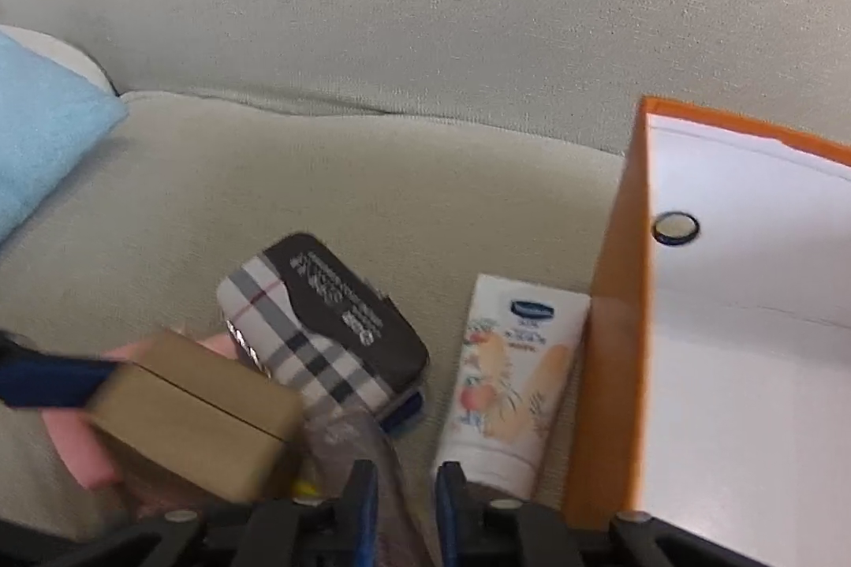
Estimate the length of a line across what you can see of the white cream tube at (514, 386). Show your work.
Physical size ≈ 4.5 cm
Opposite edges: (457, 372), (560, 398)
Size in pixels = √((560 − 457)² + (398 − 372)²) = 106 px
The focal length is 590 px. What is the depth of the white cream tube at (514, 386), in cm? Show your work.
Depth = focal length × physical size ÷ size in pixels = 590 × 4.5 ÷ 106 = 25.0 cm
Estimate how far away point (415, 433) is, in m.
0.260
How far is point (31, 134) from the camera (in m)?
0.337
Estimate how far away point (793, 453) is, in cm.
23.1
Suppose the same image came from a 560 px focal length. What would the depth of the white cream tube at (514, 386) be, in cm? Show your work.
Depth = focal length × physical size ÷ size in pixels = 560 × 4.5 ÷ 106 = 23.8 cm
